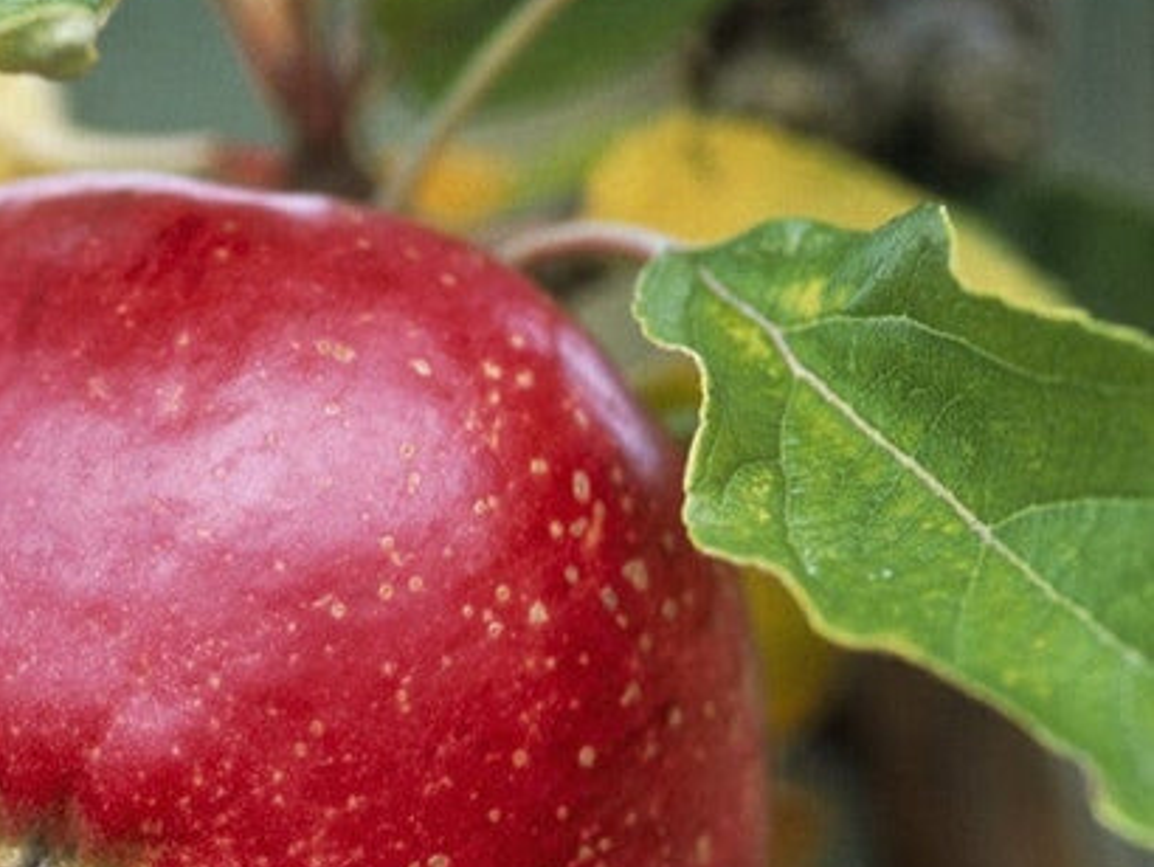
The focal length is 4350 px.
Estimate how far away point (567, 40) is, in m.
0.341
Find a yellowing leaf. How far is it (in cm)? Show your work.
Pixel: (766, 187)
Edges: (603, 153), (1059, 294)
Span in pixels = sqrt((1059 - 603)^2 + (294 - 153)^2) = 477 px
Real span: about 3.6 cm
Depth = focal length * real span / span in pixels = 4350 * 3.6 / 477 = 32.8 cm
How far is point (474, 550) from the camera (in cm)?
25.0
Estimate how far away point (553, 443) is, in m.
0.256
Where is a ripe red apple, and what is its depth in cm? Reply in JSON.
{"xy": [167, 781], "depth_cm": 24.5}
